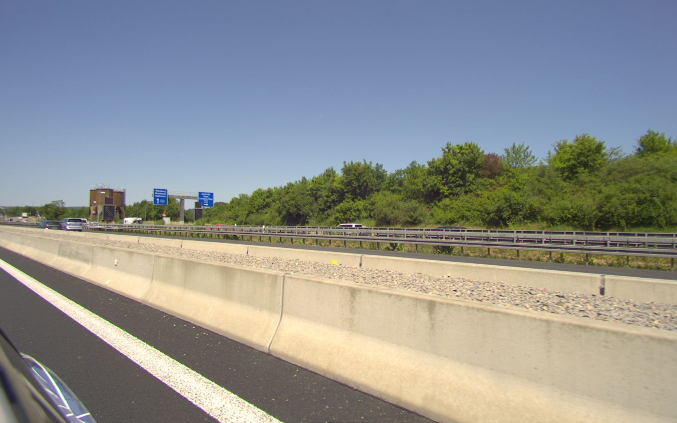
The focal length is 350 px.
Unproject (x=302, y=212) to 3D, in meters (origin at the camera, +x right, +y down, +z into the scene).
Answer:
(-6.11, 0.38, 70.10)

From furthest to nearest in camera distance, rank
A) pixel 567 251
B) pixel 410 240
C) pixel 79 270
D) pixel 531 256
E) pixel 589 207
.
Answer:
1. pixel 589 207
2. pixel 410 240
3. pixel 531 256
4. pixel 567 251
5. pixel 79 270

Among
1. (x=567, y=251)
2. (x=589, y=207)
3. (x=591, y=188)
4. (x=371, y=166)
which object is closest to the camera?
(x=567, y=251)

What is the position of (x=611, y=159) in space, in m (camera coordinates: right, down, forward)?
(30.23, -5.34, 38.27)

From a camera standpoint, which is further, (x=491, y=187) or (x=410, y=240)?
(x=491, y=187)

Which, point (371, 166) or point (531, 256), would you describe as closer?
point (531, 256)

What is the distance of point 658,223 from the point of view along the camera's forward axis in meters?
30.2

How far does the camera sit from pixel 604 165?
3877 cm

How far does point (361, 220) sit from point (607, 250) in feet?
150

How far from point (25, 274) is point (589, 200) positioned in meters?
40.6

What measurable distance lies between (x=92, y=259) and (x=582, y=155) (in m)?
45.6

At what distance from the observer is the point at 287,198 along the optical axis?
7403 centimetres

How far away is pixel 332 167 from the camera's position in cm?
7327

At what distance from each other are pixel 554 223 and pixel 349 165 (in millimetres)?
36616

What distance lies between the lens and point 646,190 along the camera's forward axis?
102 ft

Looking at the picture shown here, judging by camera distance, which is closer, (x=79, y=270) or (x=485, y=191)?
(x=79, y=270)

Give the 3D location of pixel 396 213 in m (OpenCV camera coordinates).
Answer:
(9.36, 0.48, 51.99)

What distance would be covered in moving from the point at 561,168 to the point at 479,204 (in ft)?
32.8

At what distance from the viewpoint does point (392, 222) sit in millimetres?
52837

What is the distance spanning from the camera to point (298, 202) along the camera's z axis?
7190 centimetres

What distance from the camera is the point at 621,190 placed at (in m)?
33.0

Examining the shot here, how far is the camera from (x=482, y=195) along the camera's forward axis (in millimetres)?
43693

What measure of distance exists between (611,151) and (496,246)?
32040 millimetres
